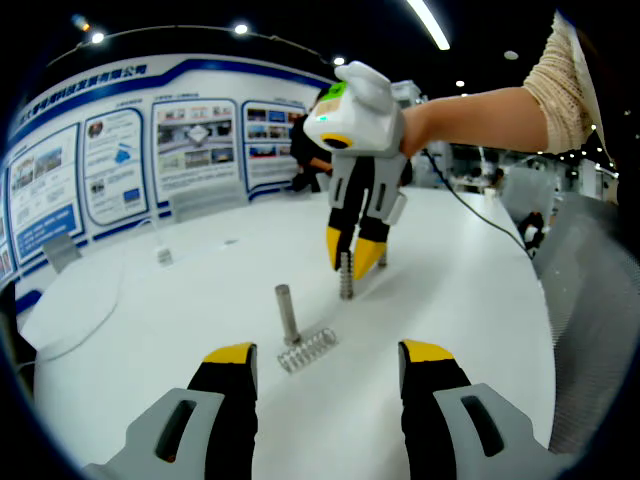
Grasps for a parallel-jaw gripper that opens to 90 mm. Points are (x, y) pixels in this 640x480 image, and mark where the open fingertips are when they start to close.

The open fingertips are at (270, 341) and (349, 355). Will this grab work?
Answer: No

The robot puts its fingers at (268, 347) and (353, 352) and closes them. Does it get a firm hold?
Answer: No

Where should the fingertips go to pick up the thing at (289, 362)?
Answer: [[266, 376], [341, 325]]

